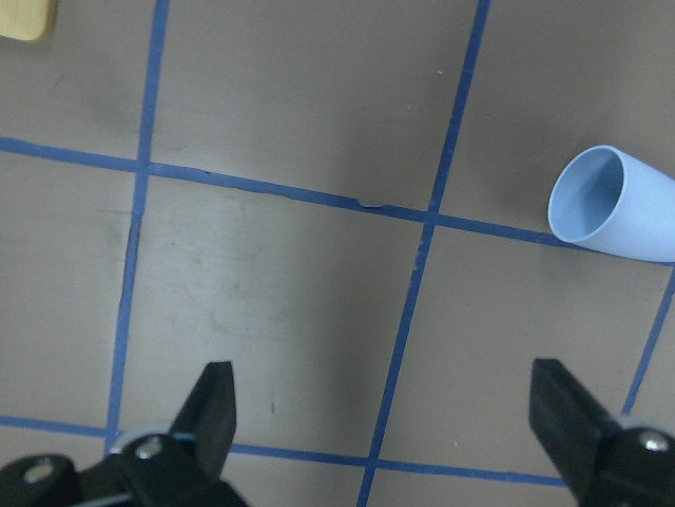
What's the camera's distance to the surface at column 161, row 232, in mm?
approx. 357 millimetres

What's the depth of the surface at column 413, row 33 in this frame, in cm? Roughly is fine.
approx. 36 centimetres

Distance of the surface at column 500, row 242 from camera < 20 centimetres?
nope

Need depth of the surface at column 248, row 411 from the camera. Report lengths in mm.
approx. 404 millimetres

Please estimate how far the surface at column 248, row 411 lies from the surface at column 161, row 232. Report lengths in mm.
approx. 161 millimetres

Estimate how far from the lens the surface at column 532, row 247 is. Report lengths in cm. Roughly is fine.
approx. 43 centimetres

